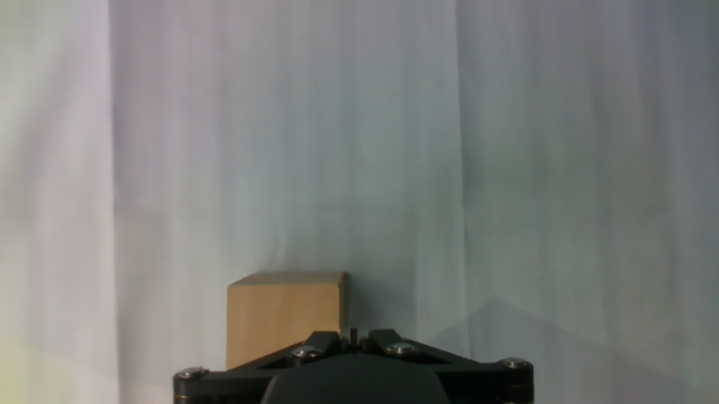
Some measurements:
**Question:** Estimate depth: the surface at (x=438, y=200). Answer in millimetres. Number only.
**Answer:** 313

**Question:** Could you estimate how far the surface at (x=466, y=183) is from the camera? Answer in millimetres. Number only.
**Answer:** 314

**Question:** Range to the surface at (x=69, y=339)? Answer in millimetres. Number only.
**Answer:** 304

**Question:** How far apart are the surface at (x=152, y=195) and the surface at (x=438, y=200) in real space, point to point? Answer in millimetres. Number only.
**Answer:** 175

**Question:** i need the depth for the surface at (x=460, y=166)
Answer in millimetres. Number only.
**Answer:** 314

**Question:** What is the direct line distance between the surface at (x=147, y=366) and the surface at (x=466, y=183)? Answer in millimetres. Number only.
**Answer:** 222

